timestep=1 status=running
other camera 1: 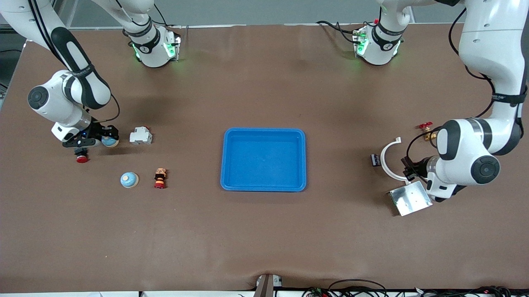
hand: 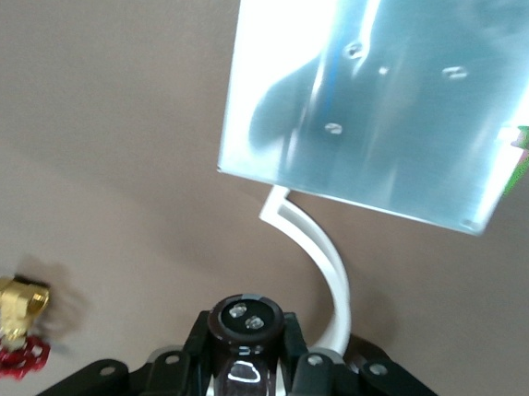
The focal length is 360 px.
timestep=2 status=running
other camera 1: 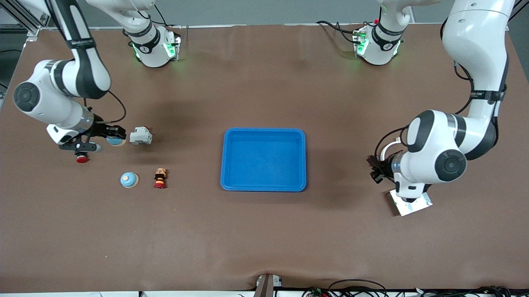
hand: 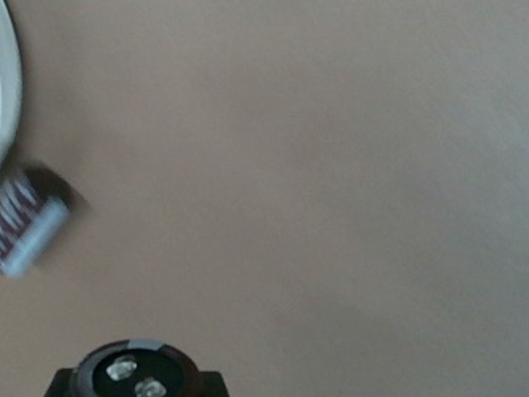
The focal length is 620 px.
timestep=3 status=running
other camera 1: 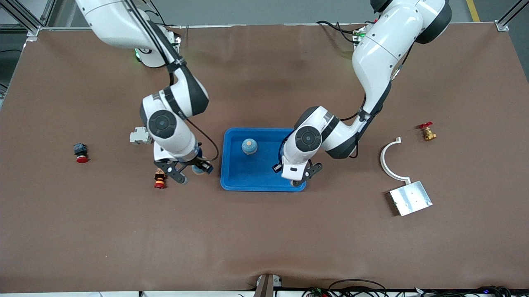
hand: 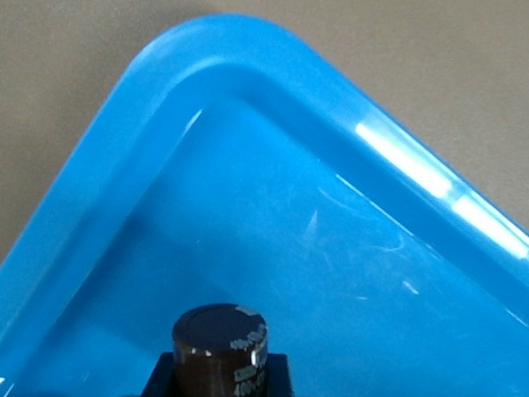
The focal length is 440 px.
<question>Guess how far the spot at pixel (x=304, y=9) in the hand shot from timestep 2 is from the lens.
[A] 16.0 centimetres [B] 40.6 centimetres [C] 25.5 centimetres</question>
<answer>C</answer>
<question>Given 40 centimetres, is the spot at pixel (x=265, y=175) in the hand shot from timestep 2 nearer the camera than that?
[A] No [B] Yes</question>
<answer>B</answer>
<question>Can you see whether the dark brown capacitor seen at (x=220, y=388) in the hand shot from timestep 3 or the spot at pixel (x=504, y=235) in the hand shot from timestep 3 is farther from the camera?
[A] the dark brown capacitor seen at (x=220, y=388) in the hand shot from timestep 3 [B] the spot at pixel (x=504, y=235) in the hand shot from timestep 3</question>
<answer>B</answer>
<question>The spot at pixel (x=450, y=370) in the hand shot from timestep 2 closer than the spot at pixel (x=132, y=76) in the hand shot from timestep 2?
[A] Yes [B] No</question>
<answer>B</answer>
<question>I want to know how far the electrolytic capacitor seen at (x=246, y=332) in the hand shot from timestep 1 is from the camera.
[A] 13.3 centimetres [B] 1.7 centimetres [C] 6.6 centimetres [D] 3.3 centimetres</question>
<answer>A</answer>
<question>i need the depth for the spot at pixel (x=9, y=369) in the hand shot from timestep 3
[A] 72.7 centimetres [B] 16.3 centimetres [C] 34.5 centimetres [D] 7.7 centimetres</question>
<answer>B</answer>
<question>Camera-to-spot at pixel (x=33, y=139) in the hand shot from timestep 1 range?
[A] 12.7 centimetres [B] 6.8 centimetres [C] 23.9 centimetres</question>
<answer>C</answer>
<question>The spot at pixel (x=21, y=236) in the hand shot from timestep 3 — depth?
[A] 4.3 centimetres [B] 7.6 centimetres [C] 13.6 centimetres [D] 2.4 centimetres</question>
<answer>C</answer>
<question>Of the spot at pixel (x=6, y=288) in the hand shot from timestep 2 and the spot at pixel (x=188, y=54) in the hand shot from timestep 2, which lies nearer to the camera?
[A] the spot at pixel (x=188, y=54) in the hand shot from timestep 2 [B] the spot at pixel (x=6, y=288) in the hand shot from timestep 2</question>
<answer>A</answer>
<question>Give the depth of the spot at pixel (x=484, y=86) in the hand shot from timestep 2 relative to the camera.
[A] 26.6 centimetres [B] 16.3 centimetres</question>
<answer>A</answer>
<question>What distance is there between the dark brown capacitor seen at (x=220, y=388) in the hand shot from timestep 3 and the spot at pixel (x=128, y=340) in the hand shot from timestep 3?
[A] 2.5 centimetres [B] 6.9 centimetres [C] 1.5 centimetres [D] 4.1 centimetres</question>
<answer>B</answer>
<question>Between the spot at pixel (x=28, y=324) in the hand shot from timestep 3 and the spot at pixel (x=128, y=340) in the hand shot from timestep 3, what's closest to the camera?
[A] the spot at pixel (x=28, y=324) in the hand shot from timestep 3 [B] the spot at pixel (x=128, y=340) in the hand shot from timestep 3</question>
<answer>A</answer>
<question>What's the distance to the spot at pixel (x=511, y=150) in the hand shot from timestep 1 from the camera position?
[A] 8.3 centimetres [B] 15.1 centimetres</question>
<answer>B</answer>
